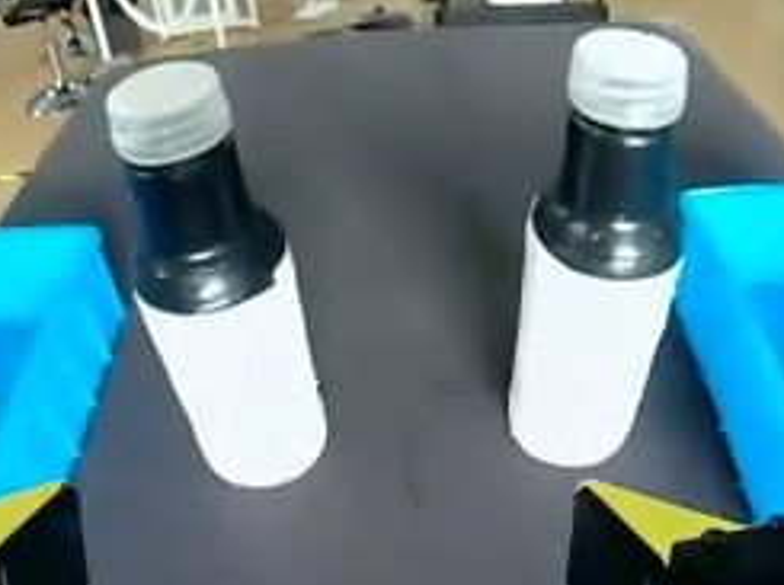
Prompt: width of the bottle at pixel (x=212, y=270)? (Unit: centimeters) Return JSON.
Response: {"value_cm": 5.9}

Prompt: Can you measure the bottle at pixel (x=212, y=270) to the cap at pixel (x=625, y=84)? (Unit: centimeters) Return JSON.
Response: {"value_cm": 14.9}

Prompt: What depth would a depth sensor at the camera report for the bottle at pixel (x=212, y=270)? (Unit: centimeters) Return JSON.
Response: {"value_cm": 23.0}

